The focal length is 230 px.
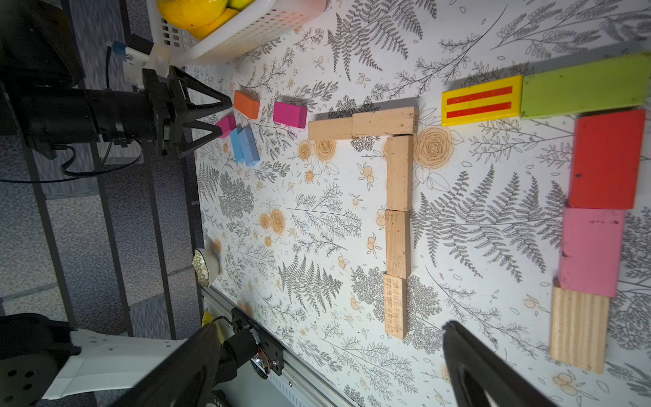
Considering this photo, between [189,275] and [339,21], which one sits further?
[189,275]

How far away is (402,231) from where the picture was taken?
0.257 meters

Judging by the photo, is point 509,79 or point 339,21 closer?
point 509,79

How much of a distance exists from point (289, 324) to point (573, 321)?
1.340ft

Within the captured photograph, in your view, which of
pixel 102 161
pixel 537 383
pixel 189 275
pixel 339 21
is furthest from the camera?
pixel 189 275

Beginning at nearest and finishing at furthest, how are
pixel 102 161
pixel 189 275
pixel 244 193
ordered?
pixel 244 193 < pixel 102 161 < pixel 189 275

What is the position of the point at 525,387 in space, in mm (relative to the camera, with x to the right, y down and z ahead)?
(56, 48, 64)

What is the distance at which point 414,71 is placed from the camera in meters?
0.238

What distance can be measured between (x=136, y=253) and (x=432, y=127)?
743 mm

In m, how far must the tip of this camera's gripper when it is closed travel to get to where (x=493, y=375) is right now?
0.056

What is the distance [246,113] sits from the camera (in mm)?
414

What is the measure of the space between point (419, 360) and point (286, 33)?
461 mm

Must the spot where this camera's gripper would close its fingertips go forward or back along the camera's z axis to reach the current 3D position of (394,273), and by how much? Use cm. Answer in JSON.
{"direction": "forward", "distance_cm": 17.6}

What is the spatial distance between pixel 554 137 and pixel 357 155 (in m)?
0.183

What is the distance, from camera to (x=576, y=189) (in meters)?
0.167

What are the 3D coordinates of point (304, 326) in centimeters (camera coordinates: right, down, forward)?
(-4.5, 21.0, 42.4)

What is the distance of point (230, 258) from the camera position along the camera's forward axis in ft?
1.887

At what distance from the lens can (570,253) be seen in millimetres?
175

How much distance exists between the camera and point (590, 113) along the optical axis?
16.5 centimetres

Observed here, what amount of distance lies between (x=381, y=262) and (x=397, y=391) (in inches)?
6.77

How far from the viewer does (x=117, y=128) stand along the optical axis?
0.913 ft

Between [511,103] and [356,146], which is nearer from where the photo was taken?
[511,103]

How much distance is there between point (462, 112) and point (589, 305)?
6.77 inches

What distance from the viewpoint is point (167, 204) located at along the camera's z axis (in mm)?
642

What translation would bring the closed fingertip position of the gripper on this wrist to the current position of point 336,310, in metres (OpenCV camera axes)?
(0.012, 0.106, 0.268)

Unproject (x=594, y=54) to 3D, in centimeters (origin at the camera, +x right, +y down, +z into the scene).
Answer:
(19.0, -10.1, 16.2)

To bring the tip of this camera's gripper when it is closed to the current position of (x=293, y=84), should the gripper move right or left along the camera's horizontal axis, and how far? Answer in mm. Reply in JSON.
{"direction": "left", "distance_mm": 55}
